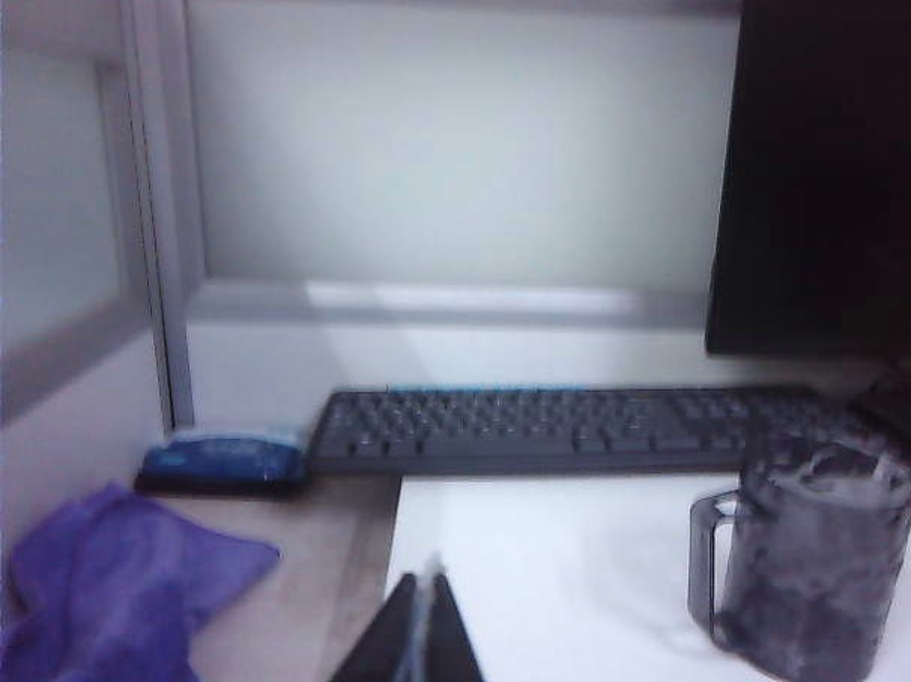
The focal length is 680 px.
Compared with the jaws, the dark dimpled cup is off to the right.
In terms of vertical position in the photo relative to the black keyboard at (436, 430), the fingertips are further down.
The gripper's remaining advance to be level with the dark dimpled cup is 0.155 m.
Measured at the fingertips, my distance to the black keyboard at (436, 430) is 0.438 m.
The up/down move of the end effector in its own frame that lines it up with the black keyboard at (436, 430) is 0.250 m down.
